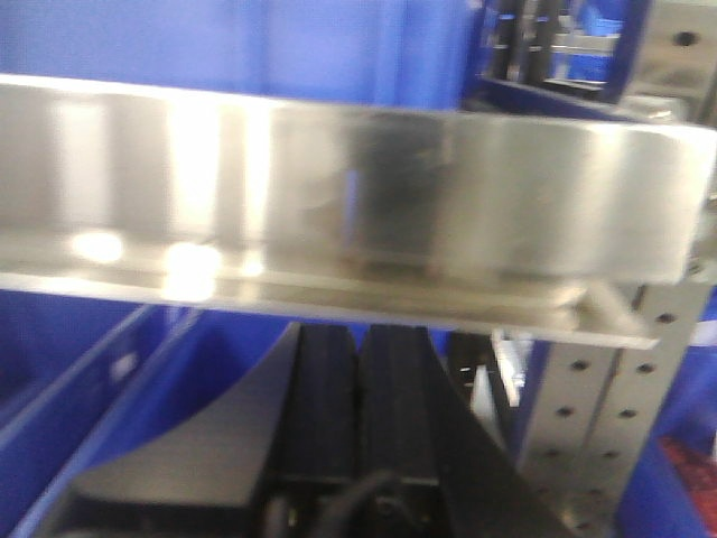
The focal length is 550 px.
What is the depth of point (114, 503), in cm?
5.6
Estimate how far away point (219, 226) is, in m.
0.24
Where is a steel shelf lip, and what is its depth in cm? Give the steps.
Position in the image: (337, 191)
Opposite edges: (340, 312), (359, 105)
Span in the image = sqrt((359 - 340)^2 + (312 - 105)^2) = 208 px
Real span: about 9.6 cm
Depth = focal length * real span / span in the image = 550 * 9.6 / 208 = 25.4 cm
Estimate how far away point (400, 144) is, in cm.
23.3
